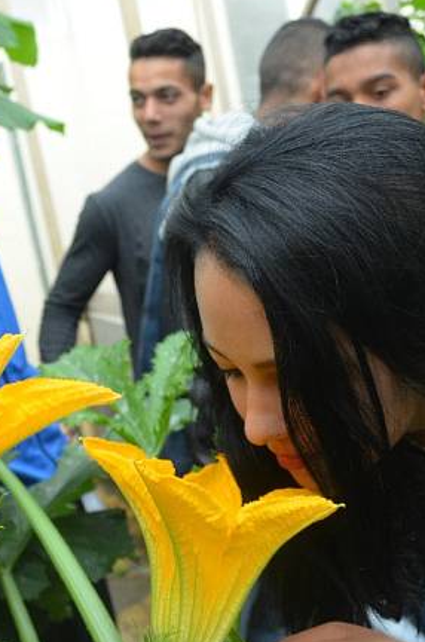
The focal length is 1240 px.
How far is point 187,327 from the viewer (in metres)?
1.02

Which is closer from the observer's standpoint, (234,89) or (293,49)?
(293,49)

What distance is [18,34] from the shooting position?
130 inches

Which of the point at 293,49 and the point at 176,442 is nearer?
the point at 176,442

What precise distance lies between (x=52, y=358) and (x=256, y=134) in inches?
64.7

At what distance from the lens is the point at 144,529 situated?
27.0 inches

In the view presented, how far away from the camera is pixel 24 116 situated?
2938 mm

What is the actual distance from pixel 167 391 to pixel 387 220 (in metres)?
0.41

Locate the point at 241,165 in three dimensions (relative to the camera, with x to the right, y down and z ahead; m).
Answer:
(0.02, -0.11, 0.88)

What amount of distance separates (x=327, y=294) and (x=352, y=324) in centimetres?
3

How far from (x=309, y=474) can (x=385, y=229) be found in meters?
0.18

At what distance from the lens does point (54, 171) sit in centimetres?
586

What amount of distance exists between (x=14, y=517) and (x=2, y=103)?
6.52 ft

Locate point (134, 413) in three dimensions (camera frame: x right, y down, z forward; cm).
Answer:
(-8, 9, 121)

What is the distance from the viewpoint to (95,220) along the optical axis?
282 cm

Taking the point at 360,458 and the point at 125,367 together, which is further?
the point at 125,367

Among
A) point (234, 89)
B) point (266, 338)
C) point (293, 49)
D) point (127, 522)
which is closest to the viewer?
point (266, 338)

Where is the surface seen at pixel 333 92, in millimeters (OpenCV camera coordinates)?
(202, -380, 2105)

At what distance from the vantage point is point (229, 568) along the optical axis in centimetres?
67

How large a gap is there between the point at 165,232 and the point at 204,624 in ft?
1.38

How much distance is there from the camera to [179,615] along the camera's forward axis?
68 cm

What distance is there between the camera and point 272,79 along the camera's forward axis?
2779 mm

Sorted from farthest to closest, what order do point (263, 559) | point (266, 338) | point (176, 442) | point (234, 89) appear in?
point (234, 89), point (176, 442), point (266, 338), point (263, 559)
